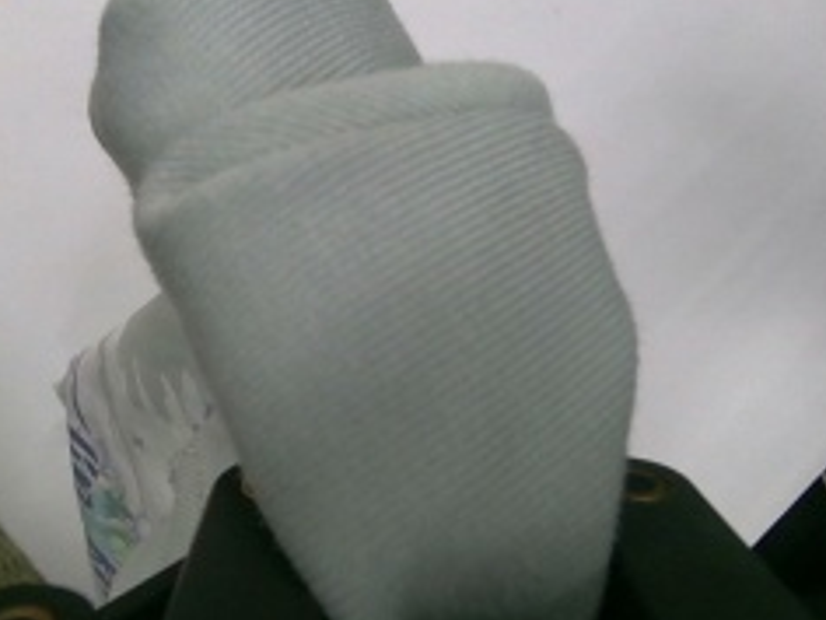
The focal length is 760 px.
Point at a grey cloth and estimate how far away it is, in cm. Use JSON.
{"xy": [372, 236], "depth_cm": 6.1}
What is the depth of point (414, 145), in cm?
6.1
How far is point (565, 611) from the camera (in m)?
0.07
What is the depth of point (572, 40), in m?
0.42
